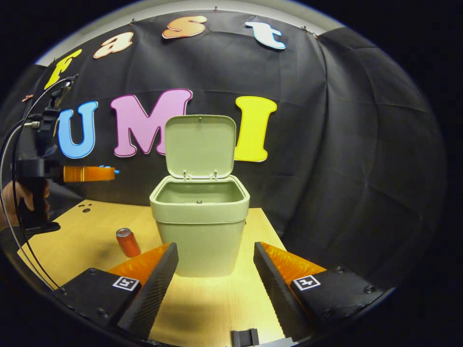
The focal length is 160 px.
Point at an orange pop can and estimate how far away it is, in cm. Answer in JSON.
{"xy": [125, 235], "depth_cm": 39.0}
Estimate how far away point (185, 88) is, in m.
0.488
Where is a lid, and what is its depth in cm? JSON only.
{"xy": [201, 134], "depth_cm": 40.0}
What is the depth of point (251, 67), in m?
0.444
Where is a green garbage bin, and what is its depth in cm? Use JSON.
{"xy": [201, 197], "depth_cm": 49.9}
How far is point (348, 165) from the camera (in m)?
0.456
